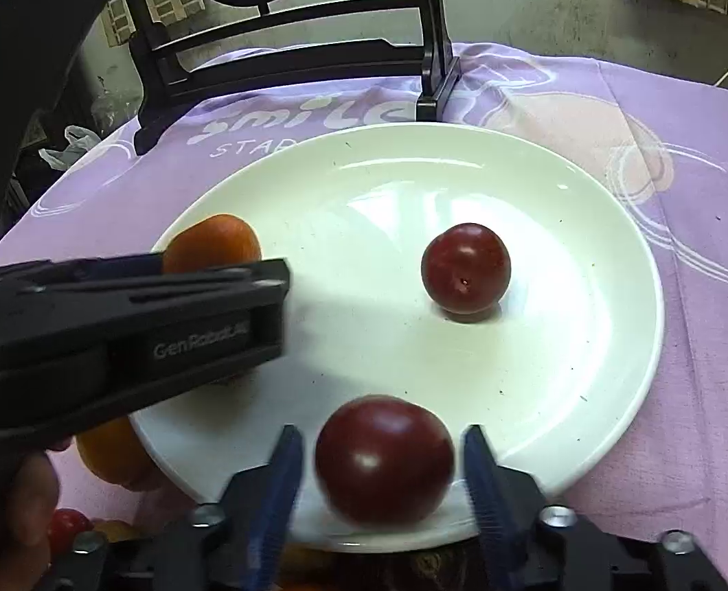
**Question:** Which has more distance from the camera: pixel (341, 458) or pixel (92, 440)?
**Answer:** pixel (92, 440)

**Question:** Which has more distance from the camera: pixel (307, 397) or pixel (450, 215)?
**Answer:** pixel (450, 215)

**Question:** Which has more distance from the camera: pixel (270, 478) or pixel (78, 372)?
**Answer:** pixel (270, 478)

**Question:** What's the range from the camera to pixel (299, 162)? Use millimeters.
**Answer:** 274

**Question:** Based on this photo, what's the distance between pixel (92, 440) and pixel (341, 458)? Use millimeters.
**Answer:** 121

